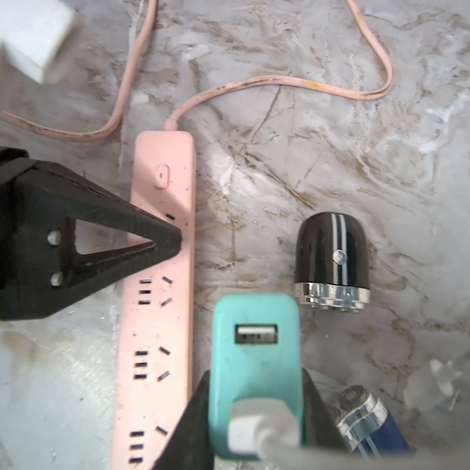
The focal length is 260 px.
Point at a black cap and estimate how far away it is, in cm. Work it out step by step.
Pixel: (331, 261)
Opposite edges: (330, 309), (336, 213)
Apparent span = sqrt((336 - 330)^2 + (309 - 213)^2) = 96 px
Actual span: about 6.7 cm
Depth = focal length * actual span / apparent span = 260 * 6.7 / 96 = 18.1 cm
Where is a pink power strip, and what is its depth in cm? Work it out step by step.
Pixel: (158, 325)
Opposite edges: (122, 293), (194, 298)
Apparent span = sqrt((194 - 122)^2 + (298 - 293)^2) = 72 px
Actual span: about 4.7 cm
Depth = focal length * actual span / apparent span = 260 * 4.7 / 72 = 17.0 cm
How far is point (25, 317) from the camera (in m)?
0.128
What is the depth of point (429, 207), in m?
0.246
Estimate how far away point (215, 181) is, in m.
0.230
